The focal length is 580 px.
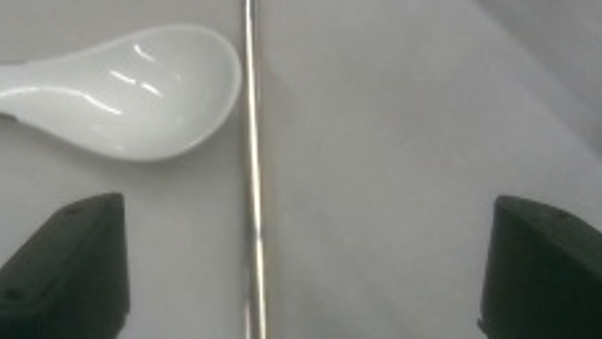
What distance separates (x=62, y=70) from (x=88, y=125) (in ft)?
0.067

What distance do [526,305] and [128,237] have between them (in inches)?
4.44

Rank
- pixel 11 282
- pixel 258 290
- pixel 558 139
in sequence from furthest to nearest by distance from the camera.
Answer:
1. pixel 558 139
2. pixel 258 290
3. pixel 11 282

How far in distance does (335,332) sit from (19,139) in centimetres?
11.1

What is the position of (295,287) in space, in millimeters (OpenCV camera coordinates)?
(-2, 34, 164)

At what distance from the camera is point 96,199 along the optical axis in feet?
0.308

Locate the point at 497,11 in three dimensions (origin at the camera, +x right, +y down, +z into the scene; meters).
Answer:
(0.064, -0.052, 0.198)

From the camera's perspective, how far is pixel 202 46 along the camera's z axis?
0.538ft

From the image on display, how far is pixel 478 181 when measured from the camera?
0.584 ft

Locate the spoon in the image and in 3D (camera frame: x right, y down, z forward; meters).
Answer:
[78,99], at (-0.065, -0.021, 0.164)

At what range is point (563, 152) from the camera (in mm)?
183

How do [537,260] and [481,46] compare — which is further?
[481,46]

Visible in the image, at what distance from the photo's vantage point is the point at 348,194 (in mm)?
174

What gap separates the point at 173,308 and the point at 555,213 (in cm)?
10.5

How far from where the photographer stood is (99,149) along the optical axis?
0.160 meters

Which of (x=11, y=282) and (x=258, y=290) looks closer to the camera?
(x=11, y=282)

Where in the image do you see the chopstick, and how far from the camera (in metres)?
[250,178], 0.173 metres

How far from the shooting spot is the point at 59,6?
18.8 cm

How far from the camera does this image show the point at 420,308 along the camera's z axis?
16.5 cm
